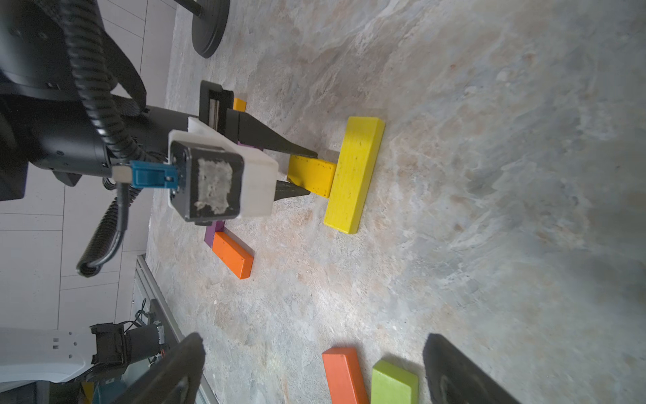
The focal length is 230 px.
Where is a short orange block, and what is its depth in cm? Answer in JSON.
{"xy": [344, 376], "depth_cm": 19.2}
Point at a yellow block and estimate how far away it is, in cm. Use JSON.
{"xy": [364, 131], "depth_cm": 19.0}
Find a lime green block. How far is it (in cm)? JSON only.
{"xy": [395, 383], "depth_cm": 16.4}
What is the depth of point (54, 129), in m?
0.163
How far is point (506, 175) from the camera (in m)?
0.139
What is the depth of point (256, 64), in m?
0.319
